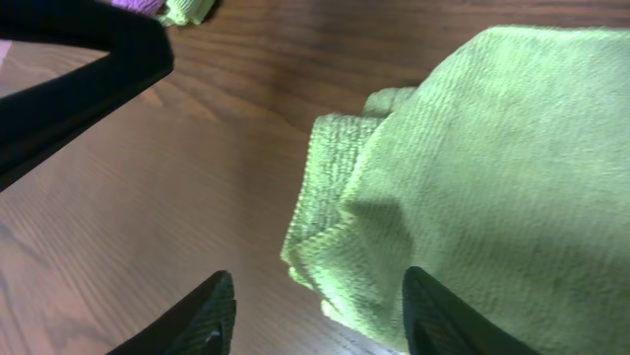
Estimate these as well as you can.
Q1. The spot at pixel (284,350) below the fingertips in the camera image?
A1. Yes.

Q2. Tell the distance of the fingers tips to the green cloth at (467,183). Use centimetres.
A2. About 6.3 centimetres straight-line.

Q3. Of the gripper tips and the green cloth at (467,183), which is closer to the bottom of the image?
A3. The gripper tips are nearer the bottom of the image than the green cloth at (467,183).

